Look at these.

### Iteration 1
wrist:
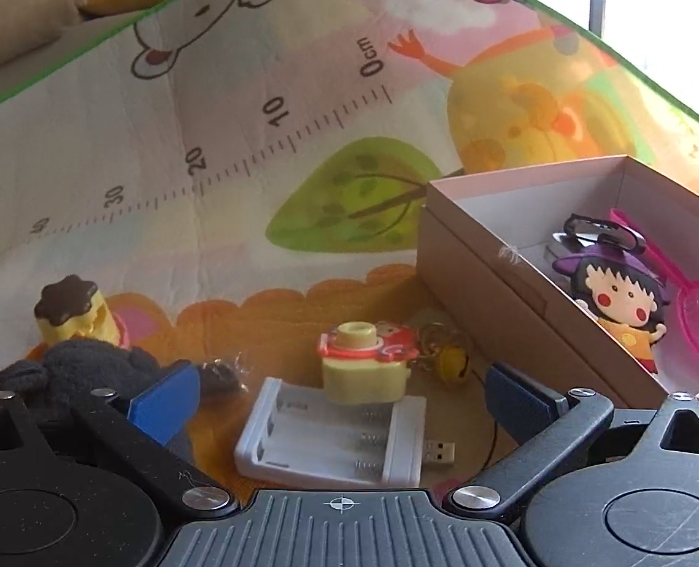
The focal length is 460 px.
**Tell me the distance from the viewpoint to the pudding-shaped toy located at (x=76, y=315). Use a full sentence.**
The camera is separated from the pudding-shaped toy located at (x=76, y=315) by 21.2 centimeters.


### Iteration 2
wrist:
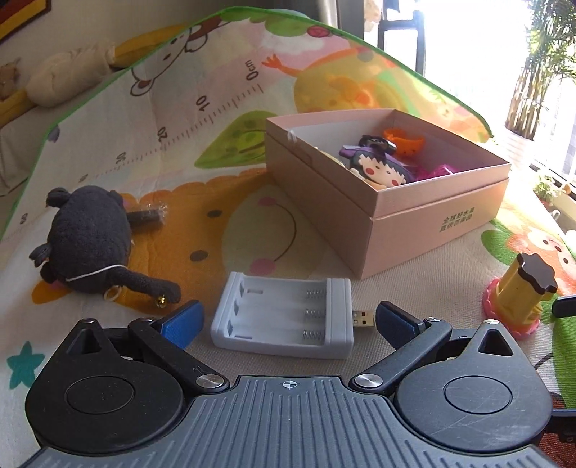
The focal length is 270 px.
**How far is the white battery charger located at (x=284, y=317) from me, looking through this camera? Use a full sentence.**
Seen from the camera, the white battery charger located at (x=284, y=317) lies at a depth of 15.1 centimeters.

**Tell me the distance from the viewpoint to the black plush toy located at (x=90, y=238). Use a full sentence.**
The distance between the lens and the black plush toy located at (x=90, y=238) is 14.8 centimeters.


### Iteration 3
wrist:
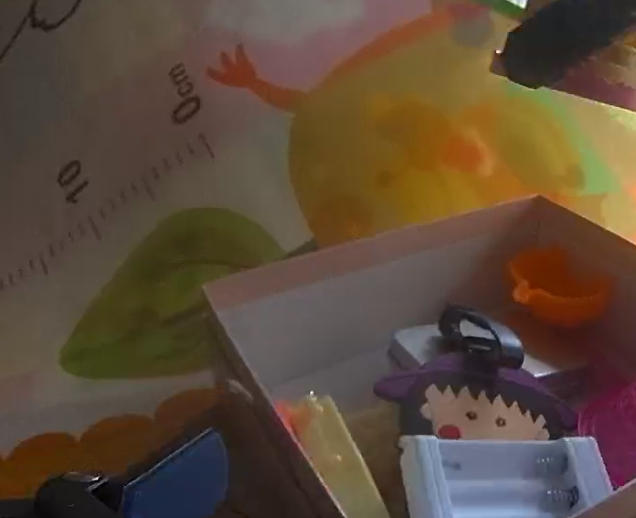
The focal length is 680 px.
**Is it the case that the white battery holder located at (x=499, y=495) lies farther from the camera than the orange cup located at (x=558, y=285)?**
No

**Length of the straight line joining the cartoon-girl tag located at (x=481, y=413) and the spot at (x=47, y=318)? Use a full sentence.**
From the cartoon-girl tag located at (x=481, y=413) to the spot at (x=47, y=318) it is 31.7 centimeters.


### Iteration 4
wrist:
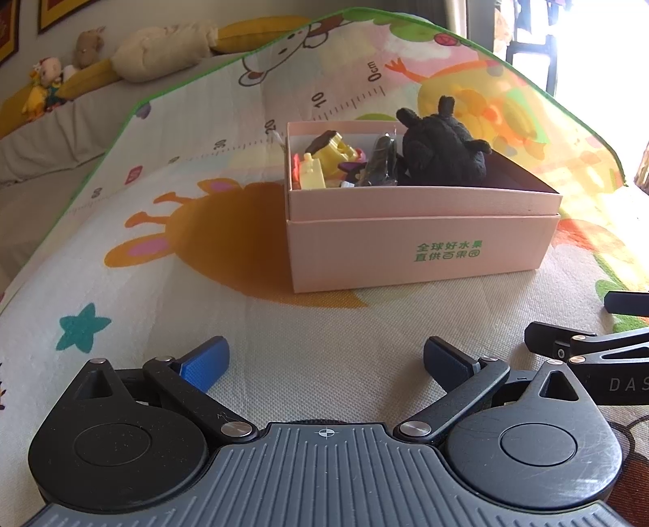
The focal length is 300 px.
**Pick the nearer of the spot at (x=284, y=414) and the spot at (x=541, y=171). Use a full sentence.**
Weighing the spot at (x=284, y=414) against the spot at (x=541, y=171) for camera distance, the nearer is the spot at (x=284, y=414).

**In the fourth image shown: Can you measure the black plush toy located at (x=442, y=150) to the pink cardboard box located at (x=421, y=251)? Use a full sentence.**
The vector from the black plush toy located at (x=442, y=150) to the pink cardboard box located at (x=421, y=251) has a length of 10.1 centimeters.

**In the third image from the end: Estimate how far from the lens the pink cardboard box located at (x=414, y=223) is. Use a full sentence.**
The picture puts the pink cardboard box located at (x=414, y=223) at a depth of 16.4 centimeters.

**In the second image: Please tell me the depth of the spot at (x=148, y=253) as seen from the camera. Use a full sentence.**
The depth of the spot at (x=148, y=253) is 21.2 centimeters.

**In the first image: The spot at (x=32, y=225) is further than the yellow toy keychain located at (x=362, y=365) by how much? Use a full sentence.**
How much farther the spot at (x=32, y=225) is than the yellow toy keychain located at (x=362, y=365) from the camera: 24.0 centimeters.

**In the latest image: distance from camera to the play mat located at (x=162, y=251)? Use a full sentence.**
The camera depth at the play mat located at (x=162, y=251) is 22.6 centimeters.

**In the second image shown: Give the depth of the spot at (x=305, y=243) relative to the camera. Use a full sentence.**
Judging by eye, the spot at (x=305, y=243) is 21.5 centimeters from the camera.

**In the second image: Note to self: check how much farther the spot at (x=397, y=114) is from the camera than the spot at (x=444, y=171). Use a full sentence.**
The spot at (x=397, y=114) is more remote from the camera than the spot at (x=444, y=171) by 10.2 centimeters.

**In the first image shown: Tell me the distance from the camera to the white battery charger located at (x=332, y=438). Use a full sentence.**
The distance from the camera to the white battery charger located at (x=332, y=438) comes out to 18.9 centimeters.

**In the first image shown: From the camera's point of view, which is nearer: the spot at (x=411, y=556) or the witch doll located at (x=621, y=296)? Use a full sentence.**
Comparing the spot at (x=411, y=556) and the witch doll located at (x=621, y=296), the smaller distance from the camera belongs to the spot at (x=411, y=556).

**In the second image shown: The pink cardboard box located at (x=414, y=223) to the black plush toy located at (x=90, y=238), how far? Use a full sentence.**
The distance of the pink cardboard box located at (x=414, y=223) from the black plush toy located at (x=90, y=238) is about 21.8 centimeters.

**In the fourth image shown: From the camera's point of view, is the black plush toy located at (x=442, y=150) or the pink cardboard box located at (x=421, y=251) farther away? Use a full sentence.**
From the camera's viewpoint, the farther of the pink cardboard box located at (x=421, y=251) and the black plush toy located at (x=442, y=150) is the black plush toy.

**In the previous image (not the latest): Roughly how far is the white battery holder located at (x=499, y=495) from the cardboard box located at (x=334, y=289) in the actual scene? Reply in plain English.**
Straight-line distance, the white battery holder located at (x=499, y=495) to the cardboard box located at (x=334, y=289): 14.6 centimeters.

